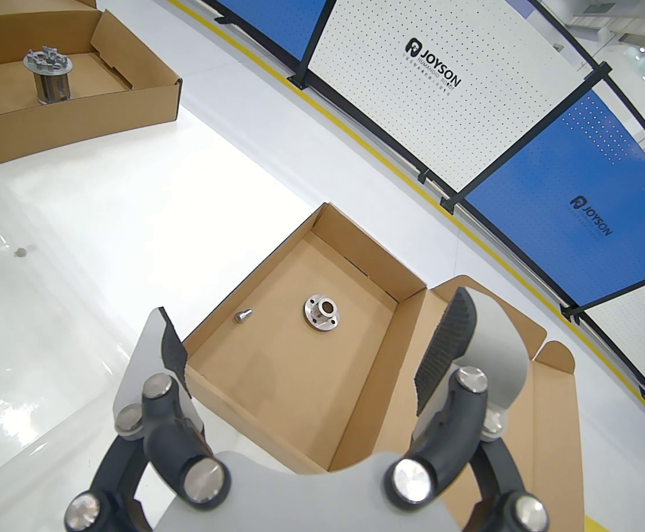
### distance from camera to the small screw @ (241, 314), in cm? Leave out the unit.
33.0

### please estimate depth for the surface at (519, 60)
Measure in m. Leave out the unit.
1.263

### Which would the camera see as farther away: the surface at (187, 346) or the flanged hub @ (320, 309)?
flanged hub @ (320, 309)

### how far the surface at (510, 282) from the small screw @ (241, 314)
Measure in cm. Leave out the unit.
197.0

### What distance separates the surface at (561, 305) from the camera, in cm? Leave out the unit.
197.1

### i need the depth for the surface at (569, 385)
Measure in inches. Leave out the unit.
15.2

